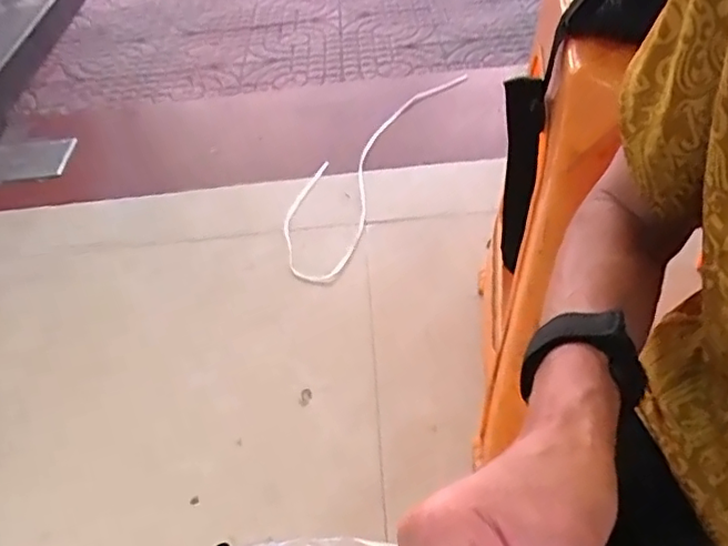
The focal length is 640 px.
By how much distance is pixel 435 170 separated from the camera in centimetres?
115.3

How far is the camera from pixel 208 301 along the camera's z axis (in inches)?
37.08

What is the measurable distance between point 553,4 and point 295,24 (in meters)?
1.195

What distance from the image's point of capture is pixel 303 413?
2.702 feet

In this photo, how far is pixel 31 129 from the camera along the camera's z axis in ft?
4.901

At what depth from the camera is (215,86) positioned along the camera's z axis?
1.546 m

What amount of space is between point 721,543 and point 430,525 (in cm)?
18.8

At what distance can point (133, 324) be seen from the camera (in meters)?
0.922

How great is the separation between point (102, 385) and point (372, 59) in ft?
3.285

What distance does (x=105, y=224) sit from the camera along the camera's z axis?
3.507 feet

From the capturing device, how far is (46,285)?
3.292ft

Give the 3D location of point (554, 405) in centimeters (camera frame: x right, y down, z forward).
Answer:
(7.5, 5.2, 25.1)

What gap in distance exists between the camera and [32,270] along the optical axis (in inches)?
41.18

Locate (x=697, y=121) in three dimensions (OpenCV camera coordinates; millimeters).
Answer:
(155, -71, 297)

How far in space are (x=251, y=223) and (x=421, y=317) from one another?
0.430 m

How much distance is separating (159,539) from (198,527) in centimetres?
4.5

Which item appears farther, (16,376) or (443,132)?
(443,132)

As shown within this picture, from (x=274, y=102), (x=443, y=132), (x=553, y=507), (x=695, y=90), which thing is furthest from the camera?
(x=274, y=102)

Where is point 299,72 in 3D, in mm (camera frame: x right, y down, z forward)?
(-153, -473, 1507)

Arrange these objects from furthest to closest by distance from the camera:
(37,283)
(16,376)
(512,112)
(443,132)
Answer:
(443,132)
(37,283)
(16,376)
(512,112)

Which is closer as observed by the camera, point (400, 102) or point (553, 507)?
point (553, 507)

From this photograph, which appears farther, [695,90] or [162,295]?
[162,295]

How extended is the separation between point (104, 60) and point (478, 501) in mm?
1829
